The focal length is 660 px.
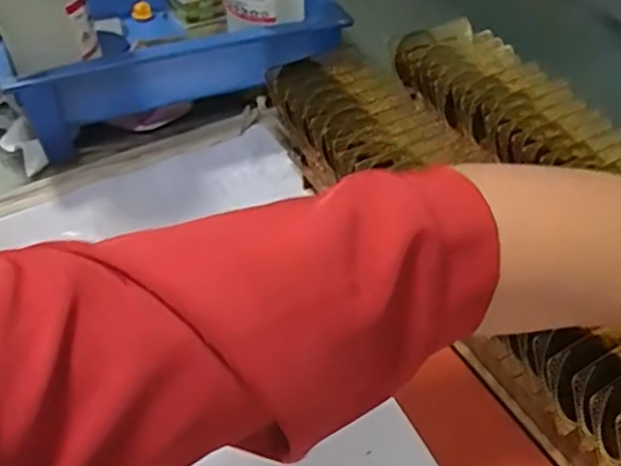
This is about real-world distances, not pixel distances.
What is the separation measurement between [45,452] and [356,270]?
0.333 ft

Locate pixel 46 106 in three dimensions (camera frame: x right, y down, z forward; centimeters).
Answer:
(-22.4, -10.6, 59.1)

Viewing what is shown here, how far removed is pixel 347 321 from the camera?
21.2 cm

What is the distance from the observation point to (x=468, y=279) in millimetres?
238

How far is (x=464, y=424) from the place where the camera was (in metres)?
0.427

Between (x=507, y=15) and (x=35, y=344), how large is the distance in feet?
3.125

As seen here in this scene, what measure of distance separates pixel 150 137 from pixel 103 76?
9.6cm

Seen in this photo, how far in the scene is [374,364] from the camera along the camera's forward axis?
229mm

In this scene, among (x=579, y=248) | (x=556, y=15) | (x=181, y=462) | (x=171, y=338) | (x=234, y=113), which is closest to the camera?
(x=171, y=338)

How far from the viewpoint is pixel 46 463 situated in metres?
0.170

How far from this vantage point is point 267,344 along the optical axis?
200 mm

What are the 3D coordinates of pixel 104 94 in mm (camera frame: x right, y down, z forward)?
(-177, -118, 596)

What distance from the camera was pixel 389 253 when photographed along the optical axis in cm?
21.8

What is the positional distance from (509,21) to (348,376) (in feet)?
2.923

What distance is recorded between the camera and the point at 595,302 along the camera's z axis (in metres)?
0.263

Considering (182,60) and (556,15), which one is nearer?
(182,60)

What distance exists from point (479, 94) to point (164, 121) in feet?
1.009

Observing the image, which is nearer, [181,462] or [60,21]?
[181,462]

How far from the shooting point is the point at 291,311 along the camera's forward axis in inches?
7.91

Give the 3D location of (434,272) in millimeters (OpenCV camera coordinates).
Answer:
(44, 14, 229)

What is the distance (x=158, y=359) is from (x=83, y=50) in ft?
1.535

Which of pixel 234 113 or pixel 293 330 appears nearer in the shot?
pixel 293 330

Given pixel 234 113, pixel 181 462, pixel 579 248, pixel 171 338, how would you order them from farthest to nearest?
1. pixel 234 113
2. pixel 579 248
3. pixel 181 462
4. pixel 171 338
